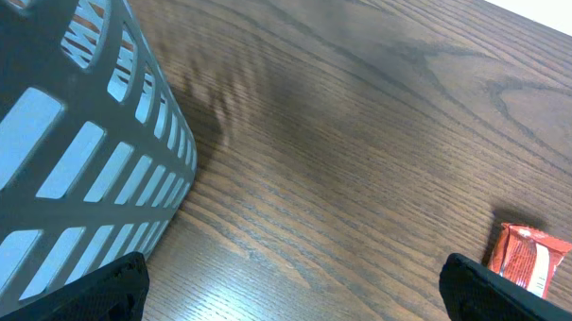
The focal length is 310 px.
Where along the depth axis is the spot at (173, 5), counting from the camera? In cm, please. Reply in plain English.
Seen from the camera, the spot at (173, 5) lies at a depth of 31.3 cm.
What is the depth value of the spot at (387, 281)? In cm, please. Reply in plain English.
The spot at (387, 281) has a depth from the camera of 26.5 cm.
How far is the spot at (392, 113) from the spot at (336, 140)? In cm, please. Reply in plain English.
The vector from the spot at (392, 113) to the spot at (336, 140) has a length of 6.3 cm.
Is the gap between the camera and the spot at (336, 140) smaller than 40 cm? (yes/no)
Yes.
How far off is the spot at (232, 71) from the spot at (387, 281)? In cm, please. Reply in plain English.
The estimated distance from the spot at (232, 71) to the spot at (387, 281) is 24.1 cm.
